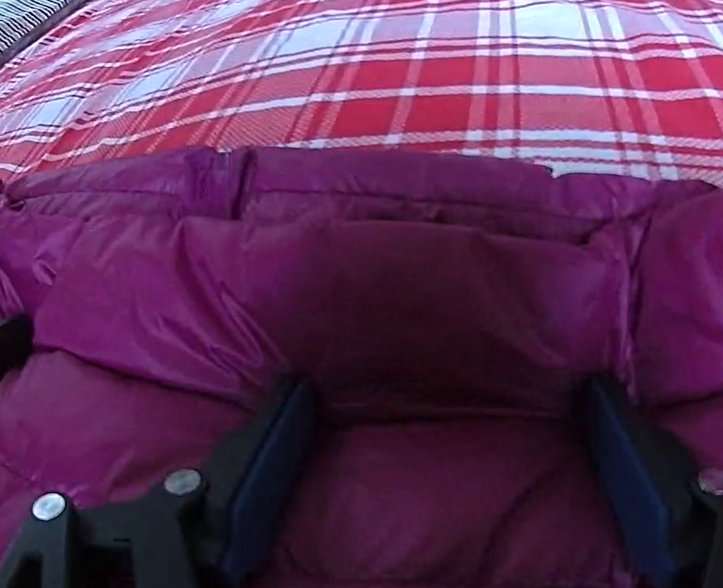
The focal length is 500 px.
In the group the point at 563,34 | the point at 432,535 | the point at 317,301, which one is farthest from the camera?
the point at 563,34

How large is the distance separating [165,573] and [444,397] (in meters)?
0.066

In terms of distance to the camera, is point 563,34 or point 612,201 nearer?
point 612,201

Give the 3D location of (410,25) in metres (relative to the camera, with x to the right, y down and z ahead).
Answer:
(0.028, -0.181, 0.299)

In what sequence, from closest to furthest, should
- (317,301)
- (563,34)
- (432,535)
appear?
1. (432,535)
2. (317,301)
3. (563,34)

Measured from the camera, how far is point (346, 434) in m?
0.106

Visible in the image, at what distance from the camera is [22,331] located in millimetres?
143

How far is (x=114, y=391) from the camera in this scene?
0.389 feet

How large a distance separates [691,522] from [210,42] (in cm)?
46.1

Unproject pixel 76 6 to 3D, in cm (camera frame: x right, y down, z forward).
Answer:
(-83.3, -75.2, 103.3)

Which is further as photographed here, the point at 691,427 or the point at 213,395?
the point at 213,395

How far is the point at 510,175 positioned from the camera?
0.107 m

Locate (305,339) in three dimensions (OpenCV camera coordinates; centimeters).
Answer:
(-1.2, 1.0, 10.8)

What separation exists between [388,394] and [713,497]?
0.068 m

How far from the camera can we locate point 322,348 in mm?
107

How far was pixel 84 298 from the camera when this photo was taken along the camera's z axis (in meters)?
0.128

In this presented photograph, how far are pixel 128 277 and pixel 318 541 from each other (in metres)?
0.082

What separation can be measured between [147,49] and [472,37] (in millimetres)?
371

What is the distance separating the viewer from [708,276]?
0.085 meters

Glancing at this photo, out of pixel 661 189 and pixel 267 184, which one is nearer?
pixel 661 189

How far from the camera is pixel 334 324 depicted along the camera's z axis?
106 mm

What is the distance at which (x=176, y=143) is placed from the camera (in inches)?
10.96
